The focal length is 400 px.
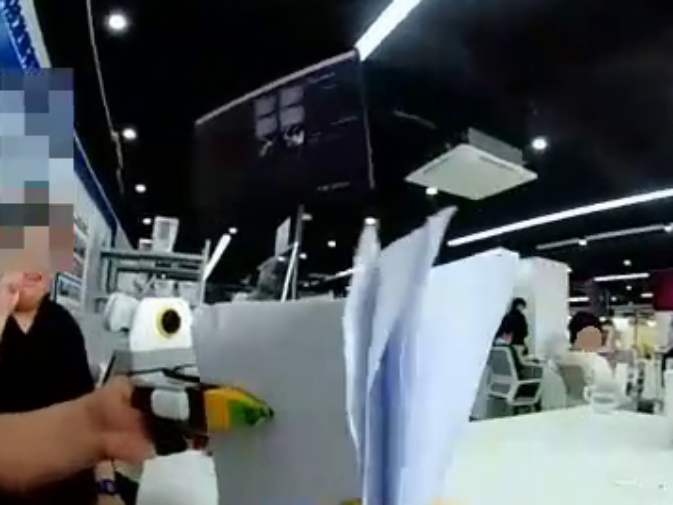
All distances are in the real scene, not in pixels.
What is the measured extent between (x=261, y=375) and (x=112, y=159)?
4.668m

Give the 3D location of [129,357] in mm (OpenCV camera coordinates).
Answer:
(-173, 78, 287)

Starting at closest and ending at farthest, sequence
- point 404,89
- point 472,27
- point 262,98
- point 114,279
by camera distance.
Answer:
point 262,98 < point 472,27 < point 404,89 < point 114,279

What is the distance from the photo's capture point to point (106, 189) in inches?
168.19

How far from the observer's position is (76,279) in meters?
3.534

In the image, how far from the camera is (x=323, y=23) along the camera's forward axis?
7.726 ft

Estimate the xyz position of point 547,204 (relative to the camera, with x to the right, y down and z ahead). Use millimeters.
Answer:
(2484, -661, 4273)

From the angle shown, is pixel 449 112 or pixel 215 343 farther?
pixel 449 112

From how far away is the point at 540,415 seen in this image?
85.1 cm

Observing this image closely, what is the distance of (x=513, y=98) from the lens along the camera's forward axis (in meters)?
2.772

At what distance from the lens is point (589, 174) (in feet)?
11.367

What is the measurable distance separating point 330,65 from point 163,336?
0.782 metres

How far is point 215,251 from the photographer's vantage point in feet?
16.716

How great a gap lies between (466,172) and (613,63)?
165.4cm

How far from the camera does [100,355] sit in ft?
7.958

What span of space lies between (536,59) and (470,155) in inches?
40.08

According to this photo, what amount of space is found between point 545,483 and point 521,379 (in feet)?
10.828

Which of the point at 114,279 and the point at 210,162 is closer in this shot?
the point at 210,162

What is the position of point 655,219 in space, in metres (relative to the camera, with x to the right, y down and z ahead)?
(4.067, -0.639, 3.955)

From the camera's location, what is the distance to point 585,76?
90.37 inches

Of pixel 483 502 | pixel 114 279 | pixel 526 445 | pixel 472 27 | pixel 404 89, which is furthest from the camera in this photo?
pixel 114 279

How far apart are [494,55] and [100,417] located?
289.7 centimetres

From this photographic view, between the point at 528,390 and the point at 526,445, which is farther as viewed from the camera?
the point at 528,390
